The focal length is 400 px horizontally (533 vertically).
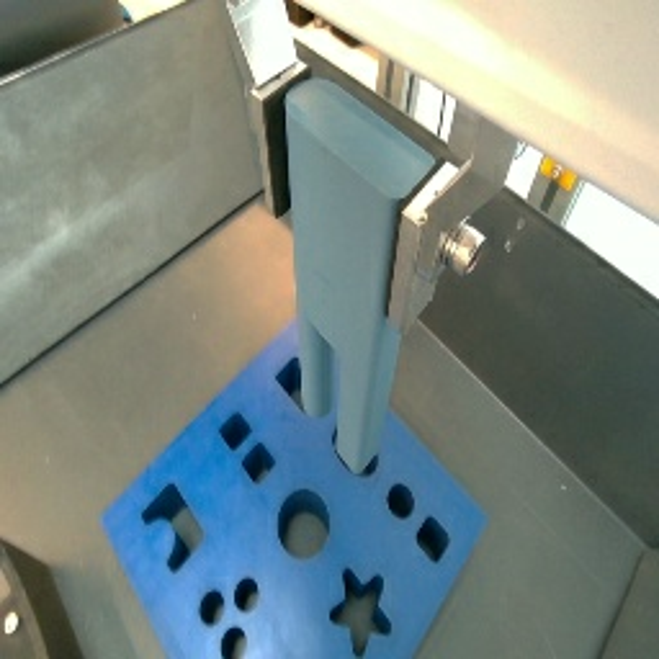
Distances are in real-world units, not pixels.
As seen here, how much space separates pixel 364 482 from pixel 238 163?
384 millimetres

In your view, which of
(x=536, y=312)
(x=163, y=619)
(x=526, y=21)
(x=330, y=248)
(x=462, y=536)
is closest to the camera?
(x=526, y=21)

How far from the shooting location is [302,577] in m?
0.312

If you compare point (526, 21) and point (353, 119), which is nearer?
point (526, 21)

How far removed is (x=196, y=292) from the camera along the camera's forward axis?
0.501 m

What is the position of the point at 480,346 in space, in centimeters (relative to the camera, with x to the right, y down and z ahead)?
(17.2, 1.4, 43.7)

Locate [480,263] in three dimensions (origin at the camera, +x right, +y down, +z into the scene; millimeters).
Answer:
(160, -50, 405)

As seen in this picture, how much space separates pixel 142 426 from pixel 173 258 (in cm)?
18.0

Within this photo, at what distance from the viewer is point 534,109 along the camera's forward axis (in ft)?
0.231

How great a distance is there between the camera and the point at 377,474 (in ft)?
1.147

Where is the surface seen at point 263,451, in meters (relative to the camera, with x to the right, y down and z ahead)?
(-0.053, 0.084, 0.368)

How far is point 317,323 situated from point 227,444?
0.798ft

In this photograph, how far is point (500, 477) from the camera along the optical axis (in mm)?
401

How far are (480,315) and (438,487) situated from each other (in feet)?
0.504

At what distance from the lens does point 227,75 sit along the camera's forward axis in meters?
0.548

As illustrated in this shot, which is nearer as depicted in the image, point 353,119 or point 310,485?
point 353,119

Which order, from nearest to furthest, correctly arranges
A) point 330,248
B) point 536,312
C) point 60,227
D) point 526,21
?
point 526,21, point 330,248, point 536,312, point 60,227

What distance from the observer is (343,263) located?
5.44 inches

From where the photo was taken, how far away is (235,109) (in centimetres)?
56.0

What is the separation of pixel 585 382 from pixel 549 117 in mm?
364

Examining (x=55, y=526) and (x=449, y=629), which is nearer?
(x=449, y=629)

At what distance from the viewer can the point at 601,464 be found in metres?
0.380

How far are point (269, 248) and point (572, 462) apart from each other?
39.4cm
